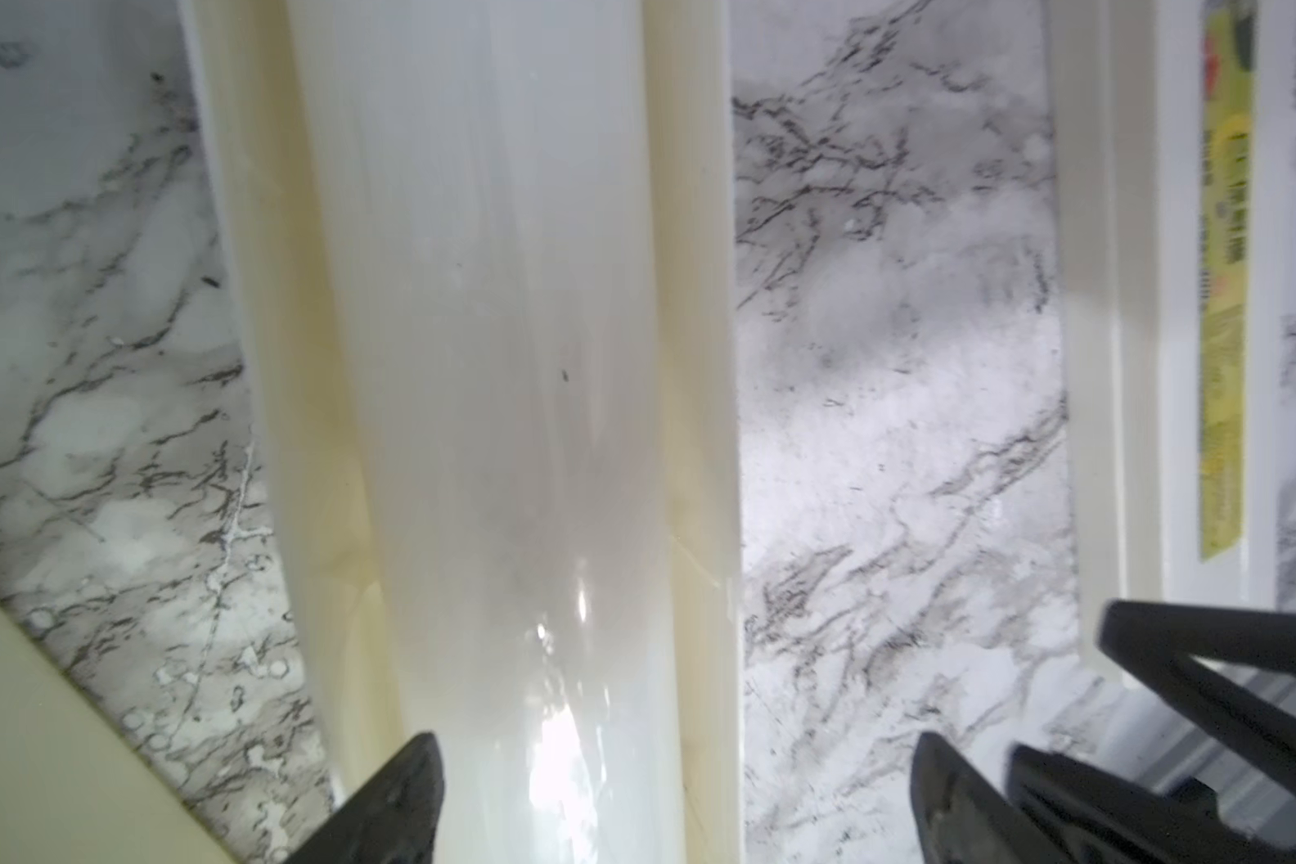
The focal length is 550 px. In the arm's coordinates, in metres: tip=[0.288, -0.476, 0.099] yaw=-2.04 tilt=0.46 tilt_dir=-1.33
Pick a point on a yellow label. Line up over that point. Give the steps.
Yellow label: at (1222, 455)
Going straight down, the gripper lands at: (570, 575)
Offset right in the image ≈ 0.251 m
Offset up in the image ≈ 0.026 m
Image right, in the arm's axes = (cos(yaw), sin(yaw)) = (cos(-2.04), sin(-2.04)) = (-0.452, -0.892)
Image up, in the arm's axes = (-sin(yaw), cos(yaw)) = (0.892, -0.452)
Move = offset right × image right + offset up × image up = 0.251 × (-0.452, -0.892) + 0.026 × (0.892, -0.452) = (-0.090, -0.236) m
New position = tip + move = (0.288, -0.476) + (-0.090, -0.236) = (0.198, -0.712) m
Distance to move = √((-0.090)² + (-0.236)²) = 0.253 m
Lined up before moving (within 0.02 m)? 0.253 ≥ 0.02, so no
